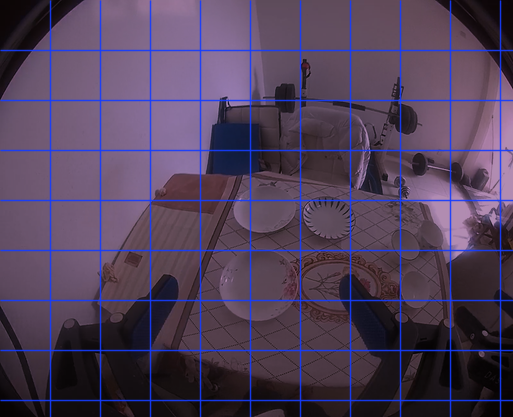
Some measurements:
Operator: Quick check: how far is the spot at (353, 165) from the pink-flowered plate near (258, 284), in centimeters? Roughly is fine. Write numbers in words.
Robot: ninety-seven centimetres
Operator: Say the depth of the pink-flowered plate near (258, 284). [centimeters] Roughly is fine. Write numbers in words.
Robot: fifty-one centimetres
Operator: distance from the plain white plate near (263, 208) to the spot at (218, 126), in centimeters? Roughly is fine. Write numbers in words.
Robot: seventy-six centimetres
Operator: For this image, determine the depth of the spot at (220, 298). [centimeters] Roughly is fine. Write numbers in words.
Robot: fifty centimetres
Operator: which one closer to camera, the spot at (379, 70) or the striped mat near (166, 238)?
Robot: the striped mat near (166, 238)
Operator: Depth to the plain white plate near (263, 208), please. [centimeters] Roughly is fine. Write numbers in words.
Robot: sixty-nine centimetres
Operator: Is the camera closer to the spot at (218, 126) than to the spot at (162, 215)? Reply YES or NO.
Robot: NO
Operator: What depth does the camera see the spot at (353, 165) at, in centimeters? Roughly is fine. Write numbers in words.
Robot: one hundred nine centimetres
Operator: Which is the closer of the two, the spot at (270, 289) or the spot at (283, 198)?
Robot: the spot at (270, 289)
